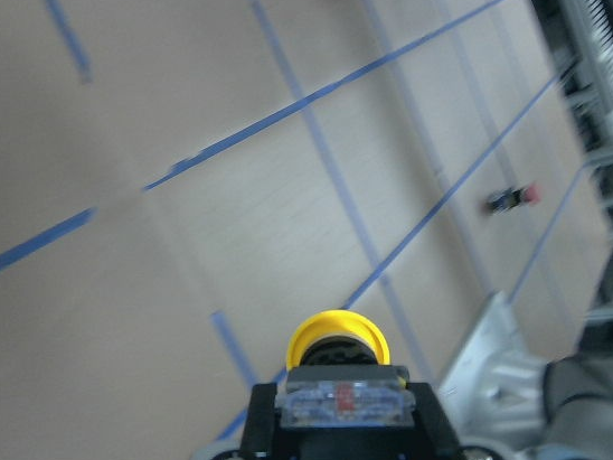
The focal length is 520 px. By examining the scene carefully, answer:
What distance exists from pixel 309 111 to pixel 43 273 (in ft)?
1.248

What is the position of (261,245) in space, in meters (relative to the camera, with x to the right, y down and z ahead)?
(-0.049, 0.017, 0.563)

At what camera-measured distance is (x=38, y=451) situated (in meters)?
0.377

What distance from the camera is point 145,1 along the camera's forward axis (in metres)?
0.516

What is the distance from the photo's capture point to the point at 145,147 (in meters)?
0.486

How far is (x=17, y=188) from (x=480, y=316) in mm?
714

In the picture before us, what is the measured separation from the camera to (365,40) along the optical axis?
77.6 centimetres

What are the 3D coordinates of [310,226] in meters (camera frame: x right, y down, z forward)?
(0.005, -0.004, 0.623)

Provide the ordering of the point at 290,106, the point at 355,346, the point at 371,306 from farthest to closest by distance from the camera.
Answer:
the point at 371,306 > the point at 290,106 > the point at 355,346

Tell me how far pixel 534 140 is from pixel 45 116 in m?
1.065

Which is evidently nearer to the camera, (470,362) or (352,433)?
(352,433)

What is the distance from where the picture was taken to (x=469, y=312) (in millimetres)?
850

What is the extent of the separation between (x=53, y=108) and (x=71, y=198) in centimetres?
7.8

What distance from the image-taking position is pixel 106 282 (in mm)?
435

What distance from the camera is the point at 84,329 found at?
41.6cm

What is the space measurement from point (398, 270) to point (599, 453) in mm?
313

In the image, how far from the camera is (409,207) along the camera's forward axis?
782mm

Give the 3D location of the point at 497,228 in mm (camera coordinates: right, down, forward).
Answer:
(355, -2, 973)

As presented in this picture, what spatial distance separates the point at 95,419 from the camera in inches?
16.13

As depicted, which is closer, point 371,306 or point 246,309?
point 246,309

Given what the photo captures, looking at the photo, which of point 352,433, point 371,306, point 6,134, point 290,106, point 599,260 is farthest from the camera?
point 599,260

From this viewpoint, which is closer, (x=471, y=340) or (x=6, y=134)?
(x=6, y=134)

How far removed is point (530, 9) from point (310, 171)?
1.038 metres
